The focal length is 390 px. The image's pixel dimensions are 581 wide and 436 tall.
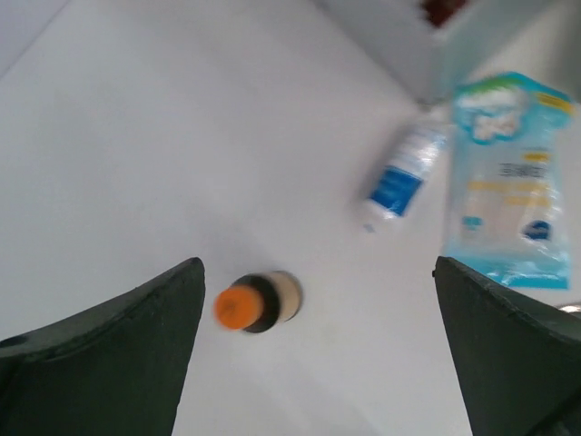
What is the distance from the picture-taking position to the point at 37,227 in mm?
449

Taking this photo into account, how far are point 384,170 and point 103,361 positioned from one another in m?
0.27

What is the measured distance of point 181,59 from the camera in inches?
16.39

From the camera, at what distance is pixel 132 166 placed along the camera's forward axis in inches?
16.51

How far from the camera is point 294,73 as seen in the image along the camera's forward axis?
1.234 feet

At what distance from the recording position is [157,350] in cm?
11.0

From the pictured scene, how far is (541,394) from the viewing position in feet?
0.24

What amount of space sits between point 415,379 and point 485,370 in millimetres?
237

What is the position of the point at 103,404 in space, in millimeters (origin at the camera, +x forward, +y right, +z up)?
(84, -38, -39)

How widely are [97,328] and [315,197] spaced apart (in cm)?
28.0

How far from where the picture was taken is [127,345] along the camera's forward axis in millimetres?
94

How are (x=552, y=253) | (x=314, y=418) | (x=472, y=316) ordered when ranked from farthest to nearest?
(x=314, y=418), (x=552, y=253), (x=472, y=316)

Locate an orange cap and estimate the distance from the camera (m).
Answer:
(238, 307), 0.264 m

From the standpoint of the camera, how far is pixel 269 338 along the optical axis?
0.35 metres

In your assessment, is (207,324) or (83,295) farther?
(83,295)

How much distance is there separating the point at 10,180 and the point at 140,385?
0.47m

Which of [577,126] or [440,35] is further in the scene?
[577,126]

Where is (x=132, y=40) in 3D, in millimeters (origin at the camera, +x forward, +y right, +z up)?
(438, -169, 192)
